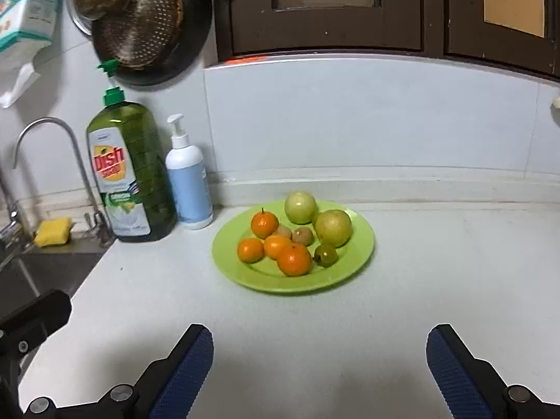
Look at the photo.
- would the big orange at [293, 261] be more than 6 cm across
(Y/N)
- N.
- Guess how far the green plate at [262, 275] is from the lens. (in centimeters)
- 38.6 cm.
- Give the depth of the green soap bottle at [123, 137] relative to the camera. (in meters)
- 0.379 m.
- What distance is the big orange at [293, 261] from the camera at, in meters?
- 0.379 m.
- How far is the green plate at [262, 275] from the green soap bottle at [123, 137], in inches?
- 11.1 in.
